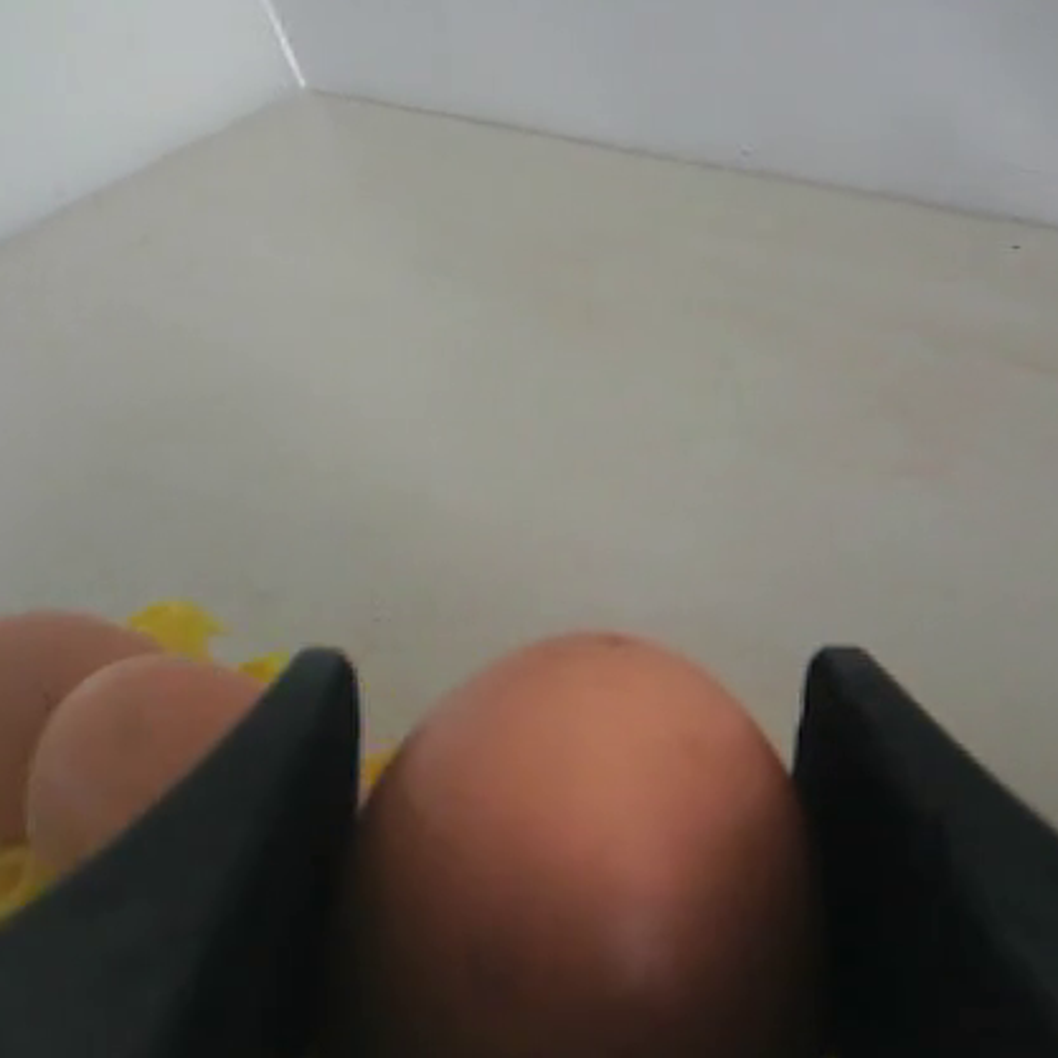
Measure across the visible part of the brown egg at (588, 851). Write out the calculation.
Physical span: about 3.6 cm
Opposite edges: (353, 851), (808, 851)
Apparent span = 808 - 353 = 455 px
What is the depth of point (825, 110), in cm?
40.8
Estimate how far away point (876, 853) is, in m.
0.095
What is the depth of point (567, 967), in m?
0.085
